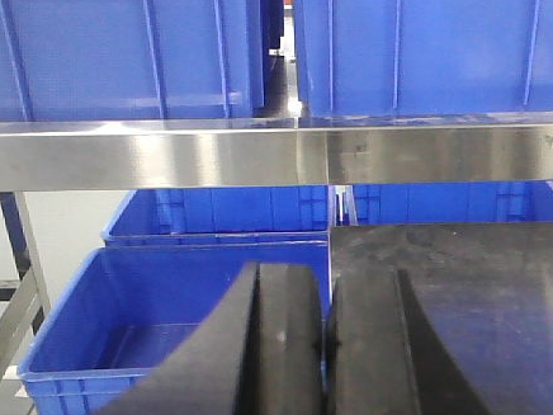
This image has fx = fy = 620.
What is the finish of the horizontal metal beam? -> Shiny, brushed-looking metal
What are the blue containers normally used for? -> Storing and carrying items
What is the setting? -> It looks like a metal storage rack holding plastic containers.
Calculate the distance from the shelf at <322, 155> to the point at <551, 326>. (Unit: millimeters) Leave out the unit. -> 249
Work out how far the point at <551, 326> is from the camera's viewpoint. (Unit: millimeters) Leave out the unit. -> 470
